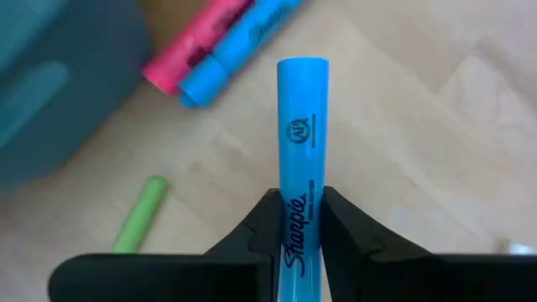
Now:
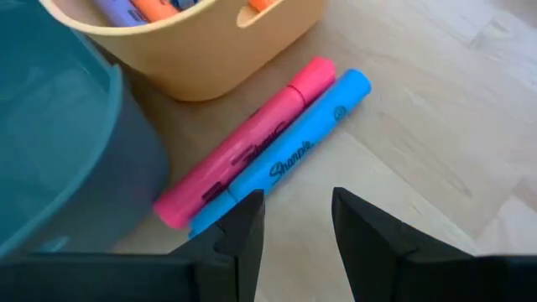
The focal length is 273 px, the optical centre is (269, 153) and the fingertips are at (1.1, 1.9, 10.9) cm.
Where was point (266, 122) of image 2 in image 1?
out of view
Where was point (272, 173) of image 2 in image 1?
[251, 36]
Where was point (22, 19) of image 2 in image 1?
out of view
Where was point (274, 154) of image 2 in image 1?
[252, 17]
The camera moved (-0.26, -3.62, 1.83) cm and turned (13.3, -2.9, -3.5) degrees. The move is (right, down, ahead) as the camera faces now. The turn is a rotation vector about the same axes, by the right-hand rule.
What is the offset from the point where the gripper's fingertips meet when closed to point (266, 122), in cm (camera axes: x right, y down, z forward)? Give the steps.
Same point in image 1: out of view, so can't triangulate
Estimated depth ≈ 14.8 cm
Right of the camera = (x − centre x) × depth / focal length = (266 − 269) × 14.8 / 273 = -0.2 cm
Down from the camera = (y − centre y) × depth / focal length = (122 − 153) × 14.8 / 273 = -1.7 cm
Offset = (right, down, depth) − fingertips = (-0.2, -1.7, 14.8) − (1.1, 1.9, 10.9) = (-1.3, -3.6, 3.9) cm
Between the fingers? no
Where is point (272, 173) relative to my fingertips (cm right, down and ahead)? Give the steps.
Same point in image 1: (251, 36)
Lens distortion: small
With the camera's turn undone = (251, 36) rotated by (-13.3, 2.9, 3.5) degrees = (270, 105)
Parallax in y = 105 − 173 = -68 px
Pixels from centre = 105 − 153 = -48 px
Depth = (focal length × move down − pixels from centre × move ahead) / parallax = (273 × (-3.62) − (-48) × 1.83) / (-68) = (-988.26 − (-87.84)) / (-68) = -900.42 / (-68) = 13.2 cm
Right of the camera = (x − centre x) × depth / focal length = (272 − 269) × 13.2 / 273 = 0.1 cm
Down from the camera = (y − centre y) × depth / focal length = (173 − 153) × 13.2 / 273 = 1.0 cm
Offset = (right, down, depth) − fingertips = (0.1, 1.0, 13.2) − (1.1, 1.9, 10.9) = (-1.0, -0.9, 2.3) cm
Between the fingers? no
